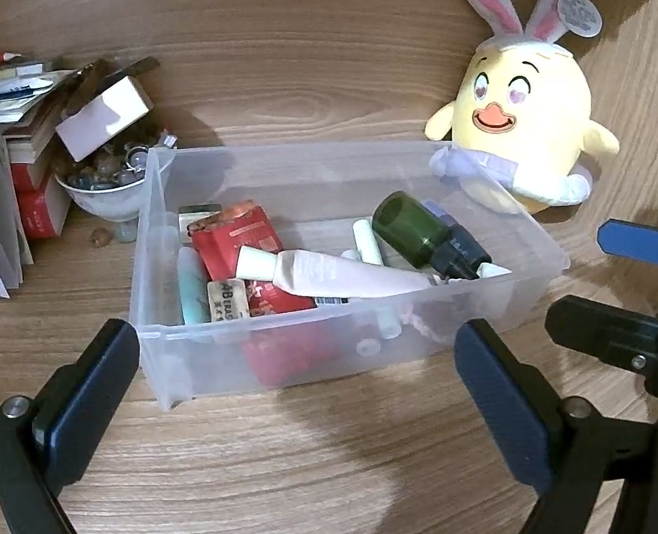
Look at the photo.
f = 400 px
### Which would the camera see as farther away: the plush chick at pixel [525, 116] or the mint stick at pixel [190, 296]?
That would be the plush chick.

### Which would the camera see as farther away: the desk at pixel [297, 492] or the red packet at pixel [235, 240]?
That would be the red packet.

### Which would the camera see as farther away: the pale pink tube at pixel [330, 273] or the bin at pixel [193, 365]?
That would be the pale pink tube.

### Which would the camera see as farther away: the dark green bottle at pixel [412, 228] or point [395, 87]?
That would be point [395, 87].

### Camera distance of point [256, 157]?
Somewhere near 28.2 centimeters.

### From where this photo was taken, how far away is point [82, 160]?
Depth: 26.1 centimeters.

